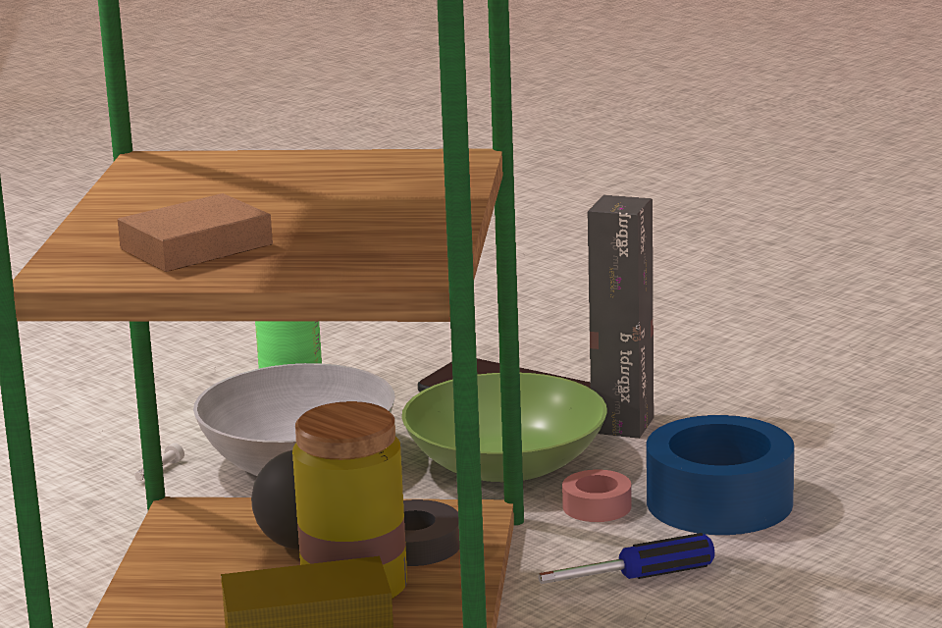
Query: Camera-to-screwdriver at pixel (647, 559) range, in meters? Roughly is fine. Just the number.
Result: 1.5
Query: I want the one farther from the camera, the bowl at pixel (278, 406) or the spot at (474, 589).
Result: bowl at pixel (278, 406)
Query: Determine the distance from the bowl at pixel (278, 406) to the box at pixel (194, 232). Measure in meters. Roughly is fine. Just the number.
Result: 0.5
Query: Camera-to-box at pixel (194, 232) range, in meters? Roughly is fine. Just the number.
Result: 1.3
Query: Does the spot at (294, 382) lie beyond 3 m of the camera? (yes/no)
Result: No.
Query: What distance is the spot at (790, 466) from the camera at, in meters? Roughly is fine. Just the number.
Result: 1.6
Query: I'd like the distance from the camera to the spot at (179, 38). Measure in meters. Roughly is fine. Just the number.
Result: 3.1
